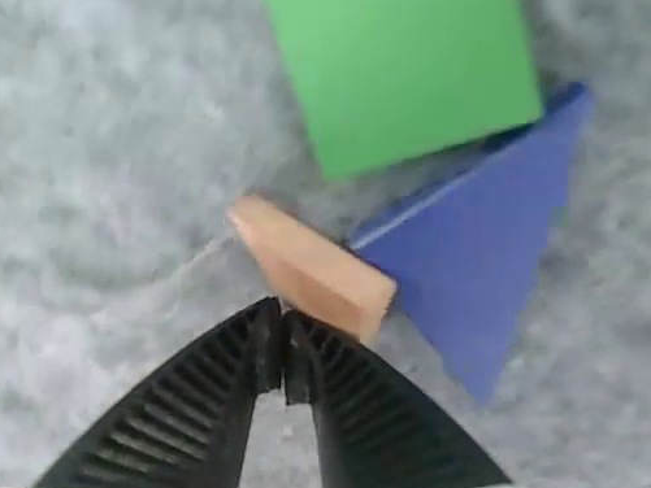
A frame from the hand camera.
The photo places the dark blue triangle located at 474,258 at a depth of 11 cm.
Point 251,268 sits 12 cm from the camera.
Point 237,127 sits 11 cm from the camera.
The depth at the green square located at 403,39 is 9 cm.
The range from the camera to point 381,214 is 11 cm.
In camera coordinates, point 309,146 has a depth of 11 cm.
